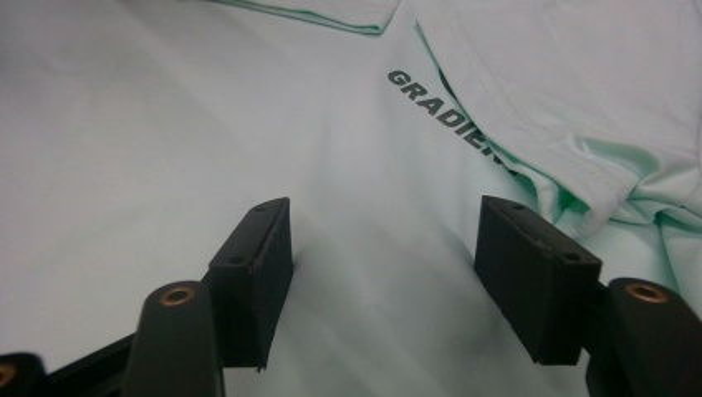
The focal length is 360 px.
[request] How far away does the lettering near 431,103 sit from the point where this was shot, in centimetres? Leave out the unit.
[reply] 14.0
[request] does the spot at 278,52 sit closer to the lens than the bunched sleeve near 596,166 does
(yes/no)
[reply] No
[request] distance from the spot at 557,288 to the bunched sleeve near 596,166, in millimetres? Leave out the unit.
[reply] 68
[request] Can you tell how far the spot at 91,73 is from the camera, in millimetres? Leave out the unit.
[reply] 155
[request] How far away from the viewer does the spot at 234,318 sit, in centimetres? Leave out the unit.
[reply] 6.4
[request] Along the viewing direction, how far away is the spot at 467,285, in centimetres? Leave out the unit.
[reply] 10.3
